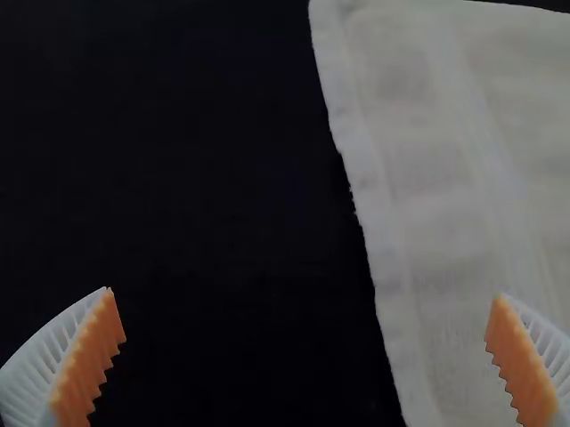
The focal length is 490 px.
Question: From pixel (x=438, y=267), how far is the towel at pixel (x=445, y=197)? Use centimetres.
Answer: 3.6

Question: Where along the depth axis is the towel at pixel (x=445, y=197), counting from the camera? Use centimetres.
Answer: 22.5

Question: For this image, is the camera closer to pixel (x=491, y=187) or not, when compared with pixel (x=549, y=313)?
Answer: nope

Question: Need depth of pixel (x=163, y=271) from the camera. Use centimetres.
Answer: 20.6

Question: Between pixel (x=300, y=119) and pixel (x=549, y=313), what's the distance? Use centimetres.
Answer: 15.6

